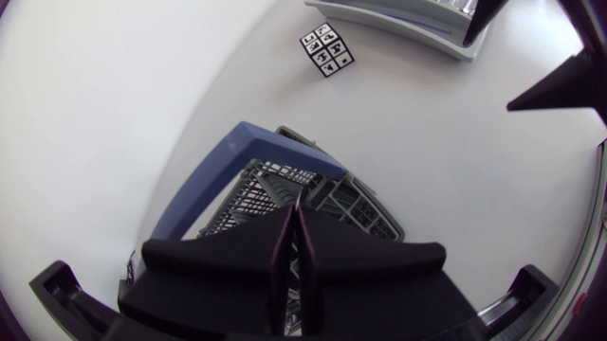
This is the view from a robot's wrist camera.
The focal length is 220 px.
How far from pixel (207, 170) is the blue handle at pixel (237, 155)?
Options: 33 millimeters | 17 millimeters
17 millimeters
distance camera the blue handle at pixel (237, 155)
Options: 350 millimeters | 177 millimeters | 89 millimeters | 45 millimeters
89 millimeters
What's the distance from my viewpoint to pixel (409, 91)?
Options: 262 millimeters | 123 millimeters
262 millimeters
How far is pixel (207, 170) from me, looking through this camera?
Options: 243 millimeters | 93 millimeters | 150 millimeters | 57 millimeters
93 millimeters
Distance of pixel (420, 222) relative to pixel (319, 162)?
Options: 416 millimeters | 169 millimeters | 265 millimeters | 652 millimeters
169 millimeters
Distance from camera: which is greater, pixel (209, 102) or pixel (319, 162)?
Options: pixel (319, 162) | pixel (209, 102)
pixel (209, 102)
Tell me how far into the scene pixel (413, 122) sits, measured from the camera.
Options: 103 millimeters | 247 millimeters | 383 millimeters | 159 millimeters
247 millimeters
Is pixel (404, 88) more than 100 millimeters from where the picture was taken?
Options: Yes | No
Yes
